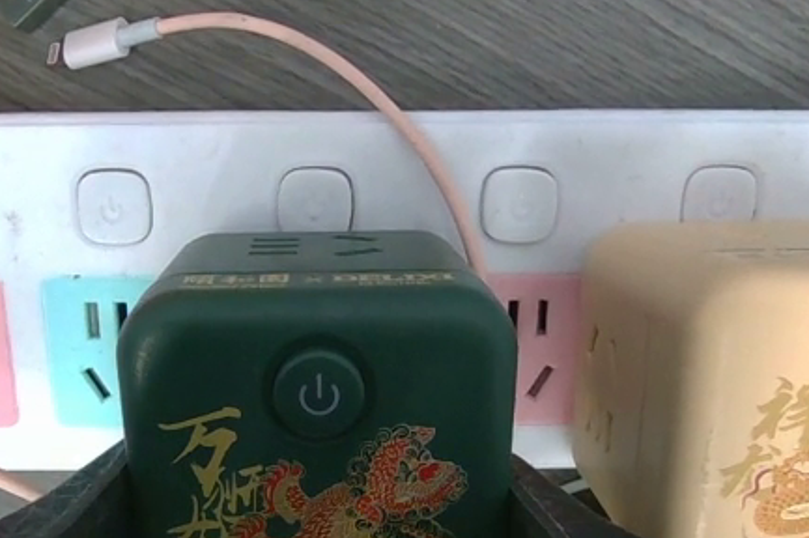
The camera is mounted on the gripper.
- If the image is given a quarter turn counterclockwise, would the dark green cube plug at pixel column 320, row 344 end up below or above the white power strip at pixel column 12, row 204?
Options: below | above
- above
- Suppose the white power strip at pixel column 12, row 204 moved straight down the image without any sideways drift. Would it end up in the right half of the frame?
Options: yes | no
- no
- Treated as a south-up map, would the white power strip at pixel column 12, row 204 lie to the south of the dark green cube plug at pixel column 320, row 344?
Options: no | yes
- yes
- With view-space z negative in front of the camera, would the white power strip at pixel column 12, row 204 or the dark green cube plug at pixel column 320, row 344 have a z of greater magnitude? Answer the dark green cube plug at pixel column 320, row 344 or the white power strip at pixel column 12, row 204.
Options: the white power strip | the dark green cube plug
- the white power strip
